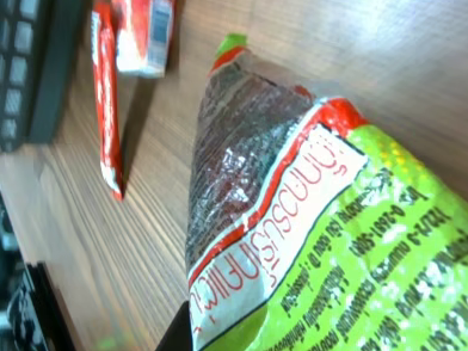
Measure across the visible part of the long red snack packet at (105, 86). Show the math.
Physical size ≈ 14.5 cm
Endpoints: (101, 2), (111, 188)
Apparent size = √((111 - 101)² + (188 - 2)²) = 186 px
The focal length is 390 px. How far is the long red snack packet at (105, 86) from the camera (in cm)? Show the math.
Distance = focal length × physical size / apparent size = 390 × 14.5 / 186 = 30.4 cm
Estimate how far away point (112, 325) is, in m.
0.35
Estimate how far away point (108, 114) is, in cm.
30.1
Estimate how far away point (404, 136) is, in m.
0.15
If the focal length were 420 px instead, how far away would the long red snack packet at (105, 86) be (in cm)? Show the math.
Distance = focal length × physical size / apparent size = 420 × 14.5 / 186 = 32.7 cm
